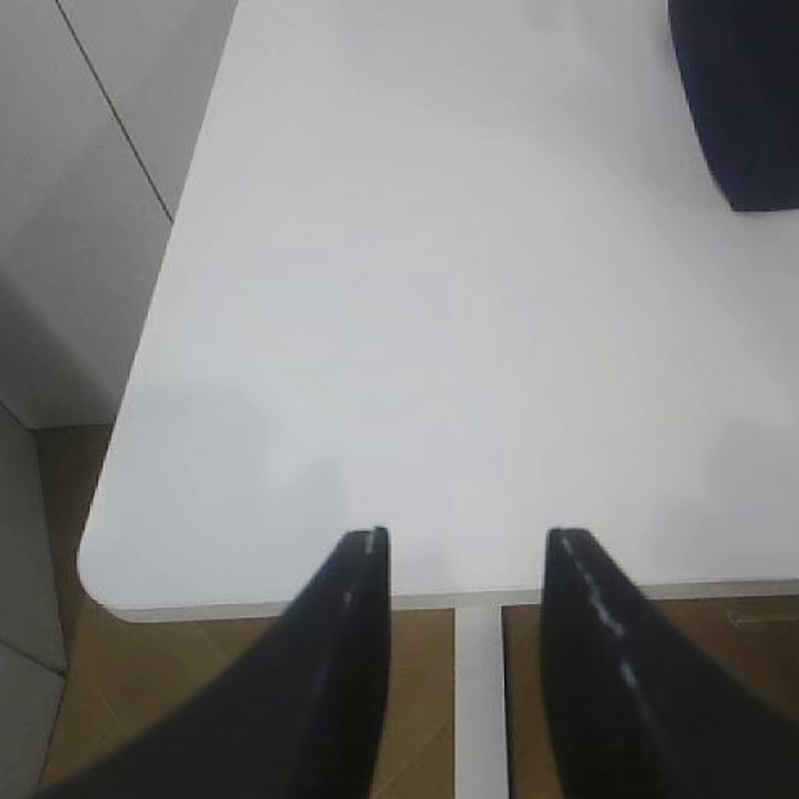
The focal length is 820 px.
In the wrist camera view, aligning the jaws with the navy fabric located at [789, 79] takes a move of 14.3 cm right and 6.6 cm up.
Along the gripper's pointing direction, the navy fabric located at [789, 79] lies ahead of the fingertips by 28.5 cm.
